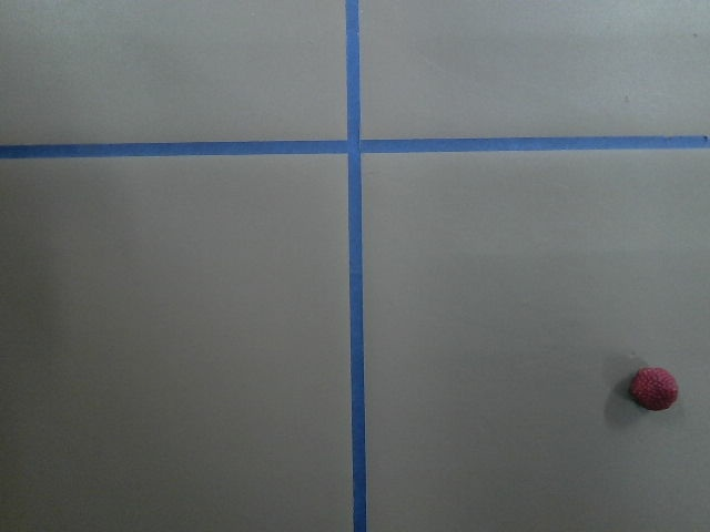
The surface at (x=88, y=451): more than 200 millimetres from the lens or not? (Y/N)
Y
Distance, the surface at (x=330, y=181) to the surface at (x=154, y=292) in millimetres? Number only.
153
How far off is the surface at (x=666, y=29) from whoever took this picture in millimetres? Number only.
383
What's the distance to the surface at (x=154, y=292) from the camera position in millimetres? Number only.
381
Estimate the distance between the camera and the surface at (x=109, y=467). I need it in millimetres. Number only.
379
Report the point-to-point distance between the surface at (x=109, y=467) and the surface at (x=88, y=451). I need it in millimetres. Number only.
19
